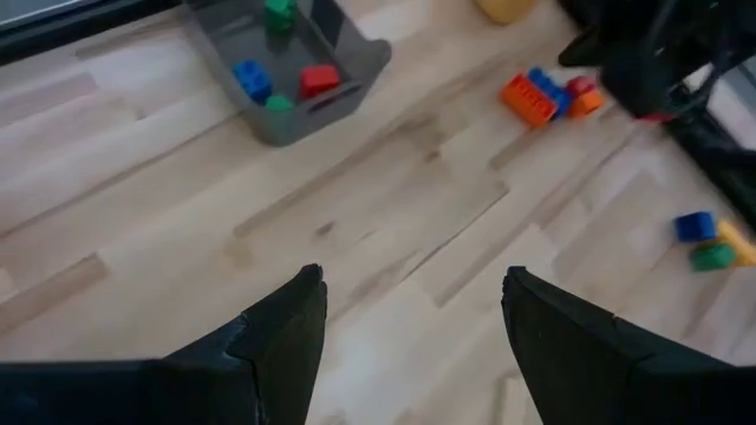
**If something struck the orange block at (521, 95) on its right as seen in the photo, would the orange block at (521, 95) move toward the middle or the edge of the frame?**
The middle

**To put the red cube at (319, 78) on the opposite side of the orange block at (521, 95) in the camera's view, should it be moved right or left?**
Right

**From the camera's perspective, should a hand pushing the red cube at (319, 78) sideways toward the gripper start on its right or left side?**
Left

